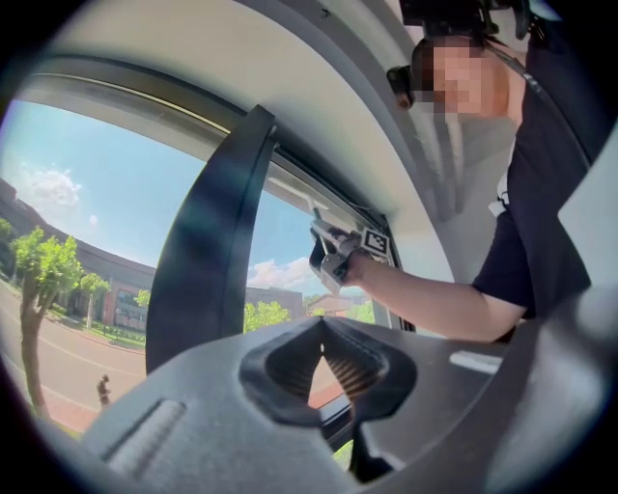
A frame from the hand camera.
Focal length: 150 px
<question>Which is the more distant of point [283, 167] and point [276, 146]?</question>
<answer>Point [283, 167].</answer>
<question>Which is the more distant of point [362, 134] and point [390, 260]?</question>
<answer>Point [390, 260].</answer>
<question>Which is the more distant of point [409, 205] and point [228, 341]?</question>
<answer>Point [409, 205].</answer>
